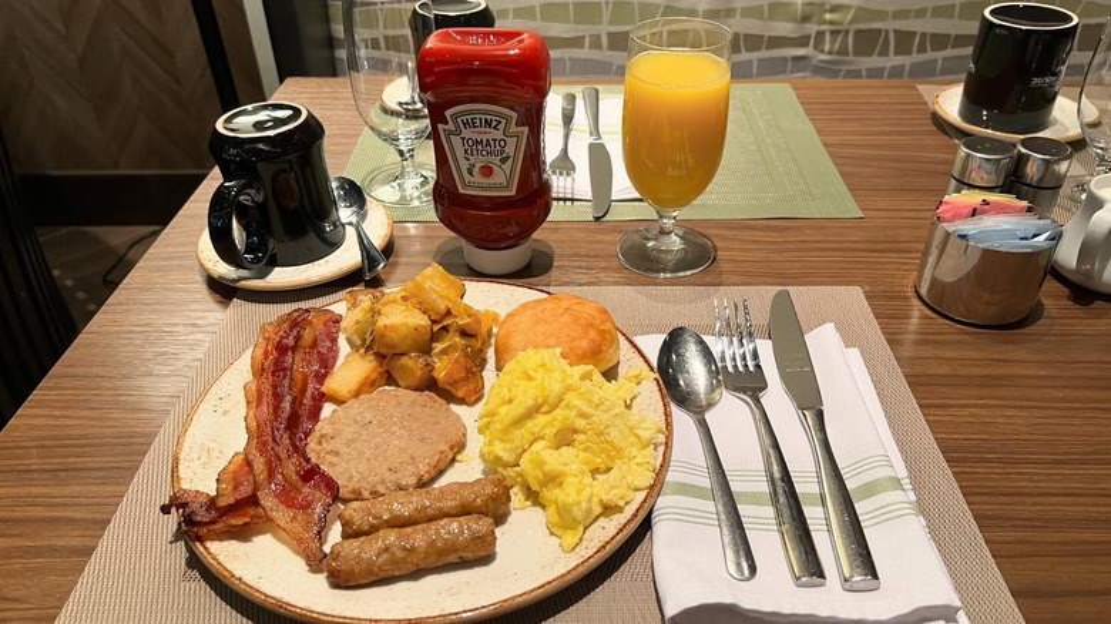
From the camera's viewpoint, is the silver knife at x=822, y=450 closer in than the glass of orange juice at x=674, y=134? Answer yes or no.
yes
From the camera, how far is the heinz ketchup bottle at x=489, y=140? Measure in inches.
About 29.1 inches from the camera.
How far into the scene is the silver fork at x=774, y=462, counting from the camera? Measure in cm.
Roughly 61.2 centimeters.
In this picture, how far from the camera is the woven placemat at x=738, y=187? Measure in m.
About 0.908 meters from the camera.
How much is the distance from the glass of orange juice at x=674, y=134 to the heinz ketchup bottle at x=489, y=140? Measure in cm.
I get 13.4 centimeters.
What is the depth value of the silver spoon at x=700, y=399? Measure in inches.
It's 25.8 inches away.
